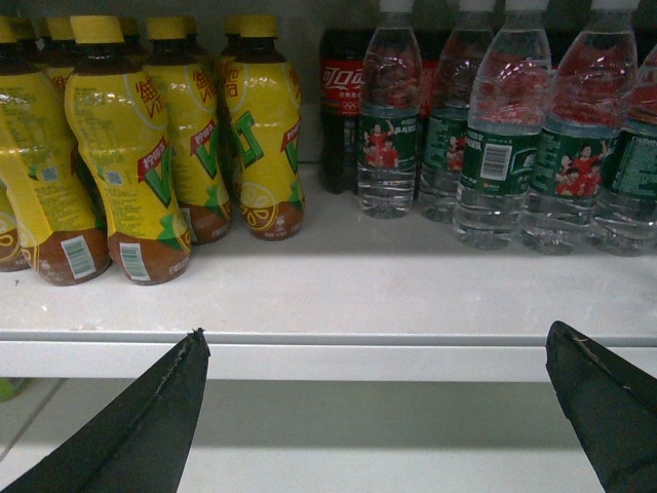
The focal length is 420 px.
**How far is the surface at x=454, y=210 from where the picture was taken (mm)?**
435 mm or so.

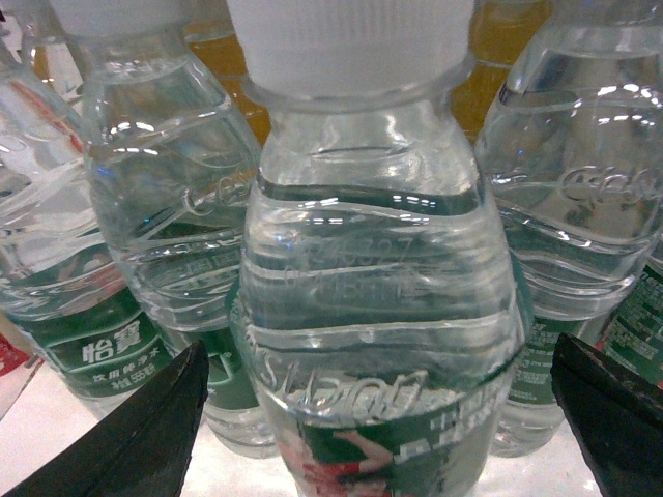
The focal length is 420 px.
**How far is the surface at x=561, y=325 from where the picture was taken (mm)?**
139 mm or so.

